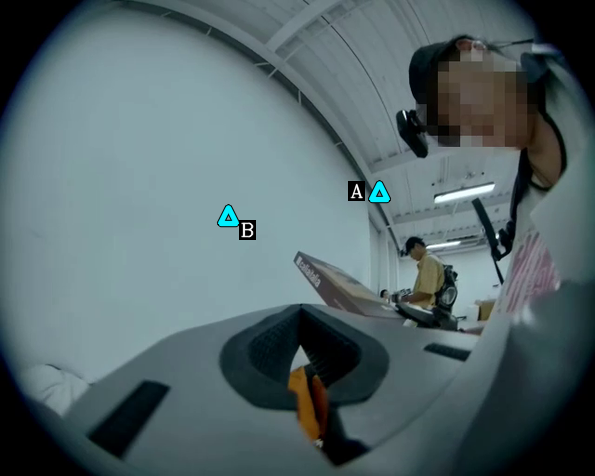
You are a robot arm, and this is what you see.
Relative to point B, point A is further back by 157 cm.
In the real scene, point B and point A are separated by 249 cm, point to point.
